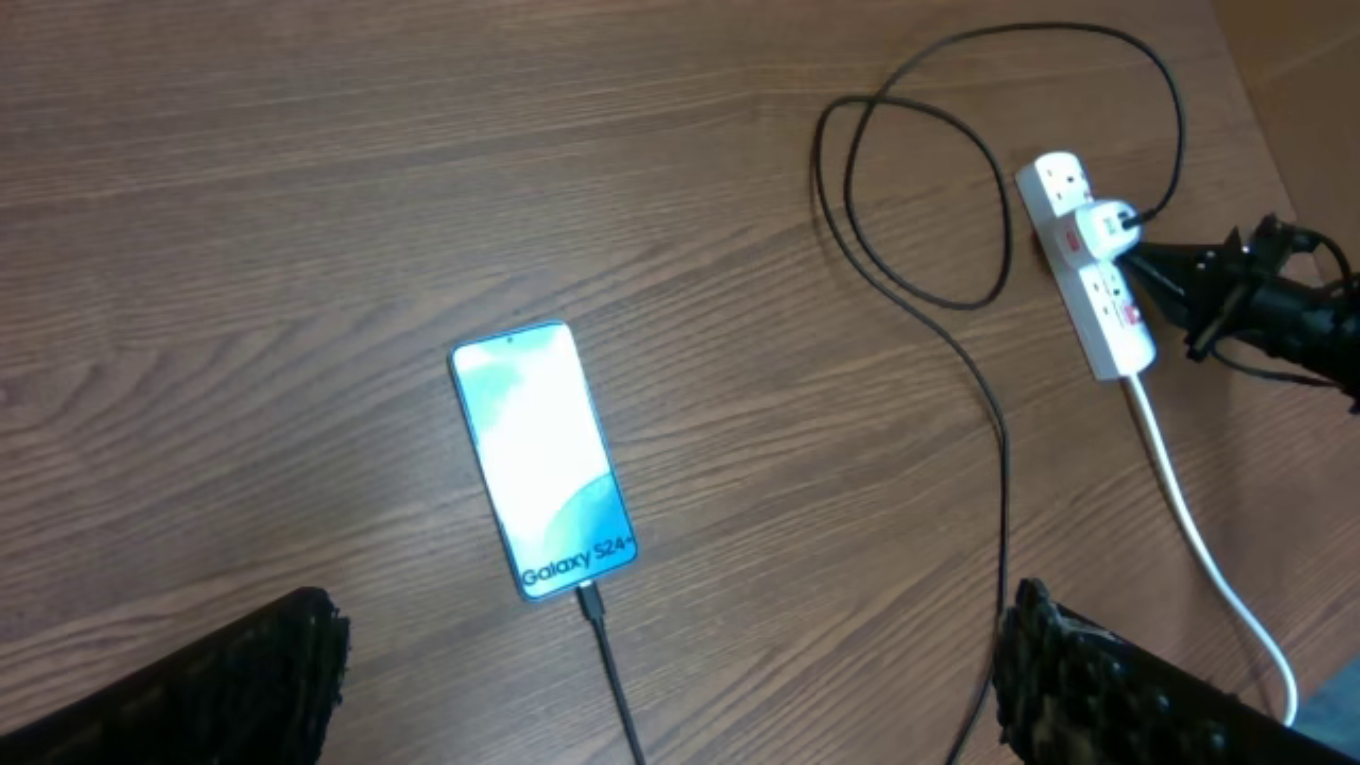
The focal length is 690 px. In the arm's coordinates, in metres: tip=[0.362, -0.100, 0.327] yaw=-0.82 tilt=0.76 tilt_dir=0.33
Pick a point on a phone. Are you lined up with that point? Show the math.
Phone: at (536, 432)
Where the gripper would land if lowered vertically: (467, 558)
Offset right in the image: about 0.034 m
Offset up in the image: about 0.075 m
Image right, in the arm's axes = (cos(yaw), sin(yaw)) = (cos(-0.82), sin(-0.82)) = (0.682, -0.731)
Image up, in the arm's axes = (-sin(yaw), cos(yaw)) = (0.731, 0.682)
Move = offset right * image right + offset up * image up = 0.034 * (0.682, -0.731) + 0.075 * (0.731, 0.682) = (0.078, 0.026) m
Goal = tip + move = (0.362, -0.100) + (0.078, 0.026) = (0.440, -0.074) m
Distance to move = sqrt(0.078^2 + 0.026^2) = 0.082 m
Lined up (within 0.02 m)? 0.082 >= 0.02, so no
